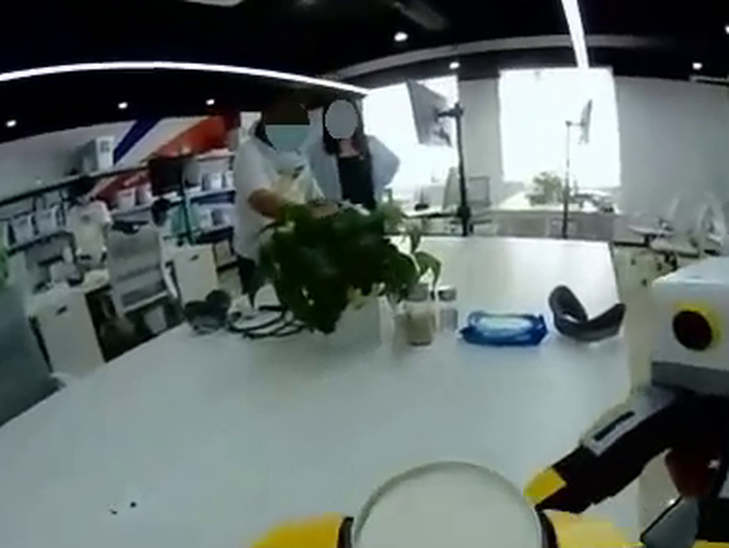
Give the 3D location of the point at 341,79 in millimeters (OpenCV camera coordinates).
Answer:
(-467, -3026, 5861)

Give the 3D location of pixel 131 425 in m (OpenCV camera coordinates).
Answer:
(-0.453, 0.261, 0.639)

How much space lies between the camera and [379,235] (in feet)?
2.661

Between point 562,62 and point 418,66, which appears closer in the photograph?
point 562,62

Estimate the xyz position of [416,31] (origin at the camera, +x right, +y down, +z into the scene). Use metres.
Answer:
(0.509, -3.136, 4.554)

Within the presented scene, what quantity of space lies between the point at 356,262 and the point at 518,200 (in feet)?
12.552

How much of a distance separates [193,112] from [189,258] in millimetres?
3687

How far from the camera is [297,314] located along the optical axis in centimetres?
85.6

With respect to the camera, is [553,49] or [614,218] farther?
[553,49]

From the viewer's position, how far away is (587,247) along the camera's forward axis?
1593 mm

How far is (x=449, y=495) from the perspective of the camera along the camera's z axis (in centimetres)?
9.7

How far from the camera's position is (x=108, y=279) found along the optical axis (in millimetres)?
2556

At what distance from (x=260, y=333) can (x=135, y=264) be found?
7.364 feet

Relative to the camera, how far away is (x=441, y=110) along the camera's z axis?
224.2 cm

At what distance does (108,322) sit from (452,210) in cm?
253.1

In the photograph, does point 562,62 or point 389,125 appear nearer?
point 562,62

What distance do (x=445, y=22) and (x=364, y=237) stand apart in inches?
182.46

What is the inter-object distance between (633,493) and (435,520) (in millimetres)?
420

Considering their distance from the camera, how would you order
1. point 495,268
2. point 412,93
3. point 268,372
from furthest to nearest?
point 412,93 → point 495,268 → point 268,372

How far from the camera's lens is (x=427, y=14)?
4.004 metres

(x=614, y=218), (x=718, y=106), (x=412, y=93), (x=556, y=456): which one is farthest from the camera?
(x=718, y=106)

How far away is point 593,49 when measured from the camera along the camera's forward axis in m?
4.174

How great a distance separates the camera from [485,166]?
554.1 cm
